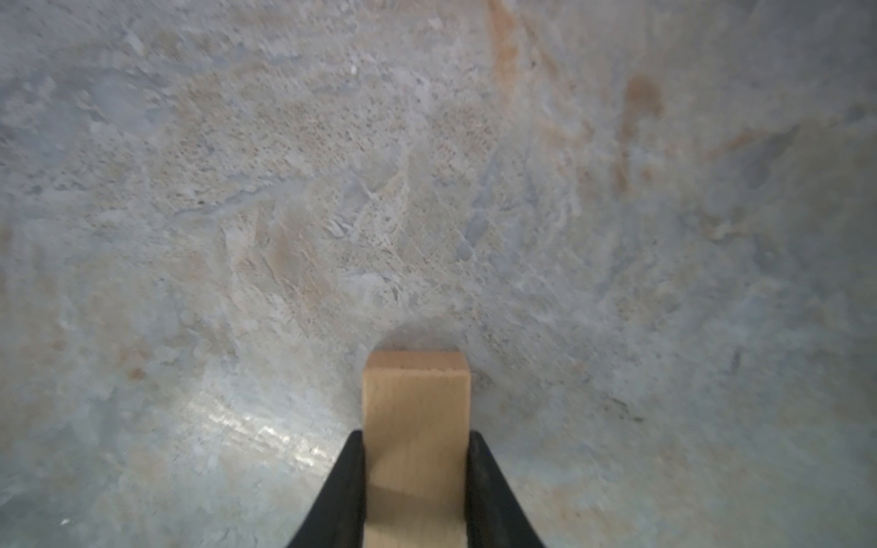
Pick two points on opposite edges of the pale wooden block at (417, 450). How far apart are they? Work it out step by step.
Actual size ≈ 2.8 cm
Endpoints: (365, 449), (466, 451)
Apparent size = √((466 − 365)² + (451 − 449)²) = 101 px
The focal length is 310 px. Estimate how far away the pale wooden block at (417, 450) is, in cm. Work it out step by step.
Distance = focal length × actual size ÷ apparent size = 310 × 2.8 ÷ 101 = 8.6 cm
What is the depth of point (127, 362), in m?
0.100
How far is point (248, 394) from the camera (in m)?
0.100
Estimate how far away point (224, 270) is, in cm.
9.5
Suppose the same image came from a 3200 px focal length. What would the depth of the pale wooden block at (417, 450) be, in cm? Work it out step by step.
Distance = focal length × actual size ÷ apparent size = 3200 × 2.8 ÷ 101 = 88.7 cm
